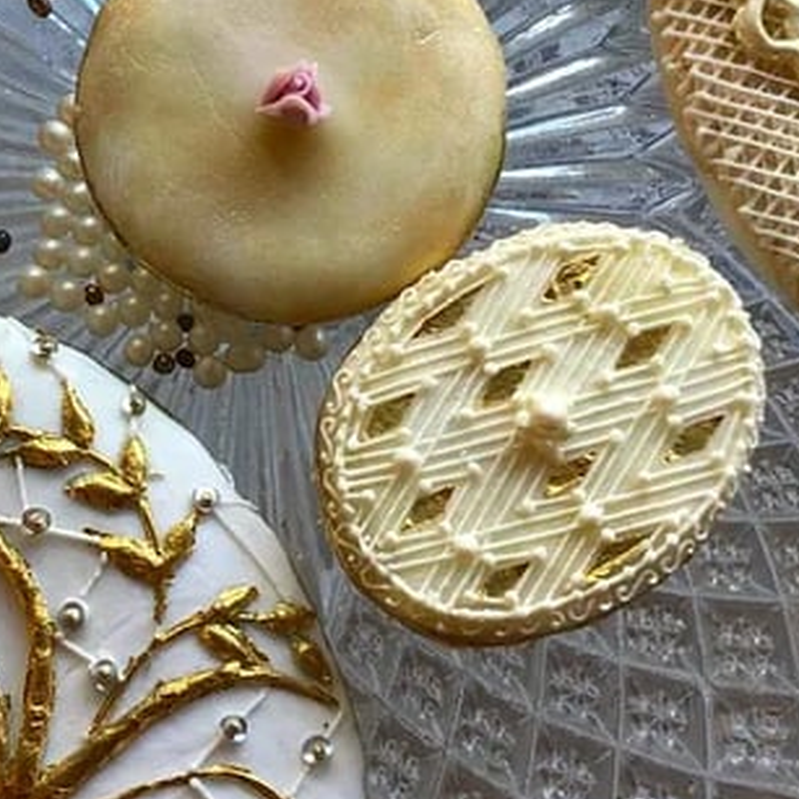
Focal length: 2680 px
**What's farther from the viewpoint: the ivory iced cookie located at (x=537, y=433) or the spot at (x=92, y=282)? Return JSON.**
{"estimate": "spot at (x=92, y=282)"}

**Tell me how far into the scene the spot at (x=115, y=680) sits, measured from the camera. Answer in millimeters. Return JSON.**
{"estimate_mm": 286}

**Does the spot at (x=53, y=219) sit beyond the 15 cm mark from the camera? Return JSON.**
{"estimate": true}

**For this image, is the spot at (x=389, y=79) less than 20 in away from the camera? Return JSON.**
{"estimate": true}

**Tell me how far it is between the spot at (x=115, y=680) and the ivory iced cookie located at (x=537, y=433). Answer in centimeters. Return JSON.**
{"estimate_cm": 5.2}

